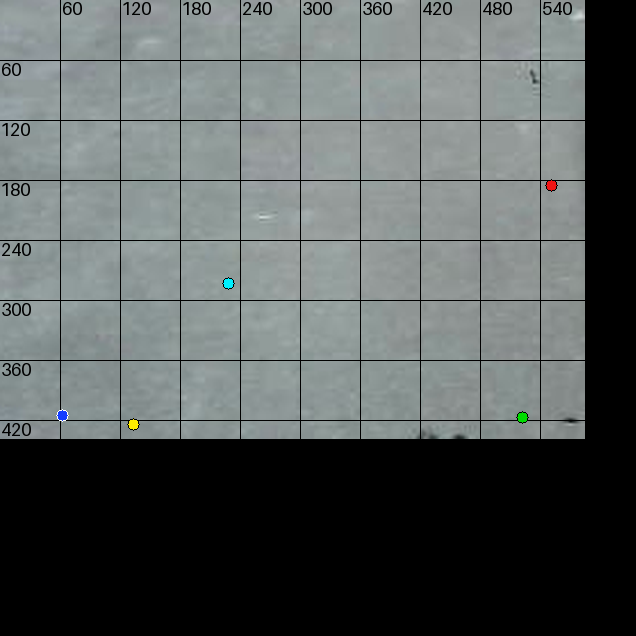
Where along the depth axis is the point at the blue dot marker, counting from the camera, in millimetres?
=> 324 mm
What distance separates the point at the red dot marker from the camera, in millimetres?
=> 406 mm
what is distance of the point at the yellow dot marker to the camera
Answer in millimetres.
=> 317 mm
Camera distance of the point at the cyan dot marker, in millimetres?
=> 375 mm
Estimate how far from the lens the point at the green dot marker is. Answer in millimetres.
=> 295 mm
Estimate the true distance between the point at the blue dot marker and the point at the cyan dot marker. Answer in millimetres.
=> 78 mm
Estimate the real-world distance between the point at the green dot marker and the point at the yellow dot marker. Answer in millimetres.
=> 116 mm
